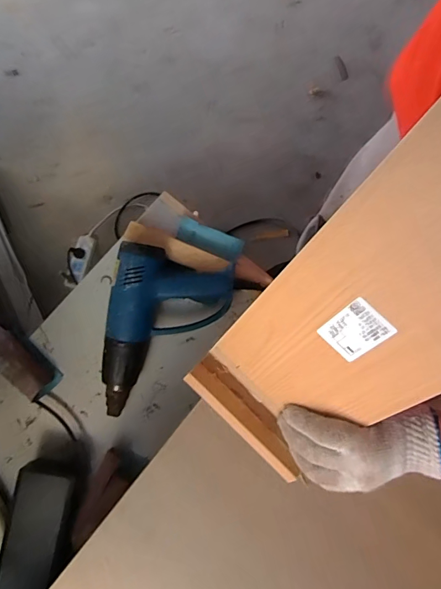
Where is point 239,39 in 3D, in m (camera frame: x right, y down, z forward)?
(0.070, -0.934, 1.415)

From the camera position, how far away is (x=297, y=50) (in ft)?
4.529

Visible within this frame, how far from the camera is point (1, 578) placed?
575 millimetres

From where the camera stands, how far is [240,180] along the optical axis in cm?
132.2

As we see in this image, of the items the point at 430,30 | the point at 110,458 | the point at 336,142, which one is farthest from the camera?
the point at 336,142

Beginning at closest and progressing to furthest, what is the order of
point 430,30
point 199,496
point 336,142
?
point 430,30 < point 199,496 < point 336,142

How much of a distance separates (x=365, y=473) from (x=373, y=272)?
0.194m

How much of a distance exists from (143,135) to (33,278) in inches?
23.13

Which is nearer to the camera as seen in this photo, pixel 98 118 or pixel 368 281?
pixel 368 281

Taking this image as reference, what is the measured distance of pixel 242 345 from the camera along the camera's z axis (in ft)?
1.388

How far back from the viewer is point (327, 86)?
4.441 feet

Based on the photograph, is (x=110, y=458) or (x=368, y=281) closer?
(x=368, y=281)

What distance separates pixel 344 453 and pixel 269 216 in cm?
100.6

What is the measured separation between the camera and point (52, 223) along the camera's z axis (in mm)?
1299

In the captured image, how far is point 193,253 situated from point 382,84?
1097 mm

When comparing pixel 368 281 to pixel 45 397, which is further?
pixel 45 397

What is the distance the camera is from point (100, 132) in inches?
53.87

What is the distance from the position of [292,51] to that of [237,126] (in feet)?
1.201

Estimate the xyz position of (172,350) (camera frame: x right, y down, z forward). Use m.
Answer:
(-0.080, 0.092, 0.674)

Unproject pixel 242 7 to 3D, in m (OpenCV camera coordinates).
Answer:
(0.083, -1.068, 1.432)

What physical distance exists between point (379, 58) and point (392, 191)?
4.561ft

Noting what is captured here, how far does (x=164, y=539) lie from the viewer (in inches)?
18.54

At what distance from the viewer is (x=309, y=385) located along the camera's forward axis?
1.310 feet
